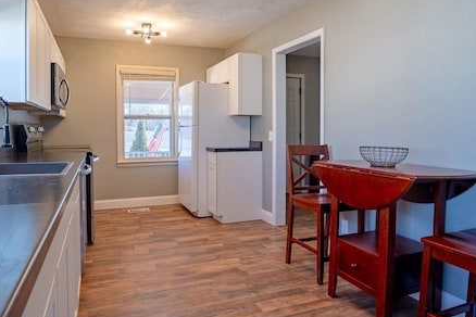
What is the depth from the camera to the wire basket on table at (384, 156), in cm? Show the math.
Opposite edges: (359, 151), (408, 153)
Real size across the view ≈ 32.5 cm
Apparent size = √((408 − 359)² + (153 − 151)²) = 49 px
Focal length ≈ 330 px
Depth = focal length × real size / apparent size = 330 × 32.5 / 49 = 218.9 cm
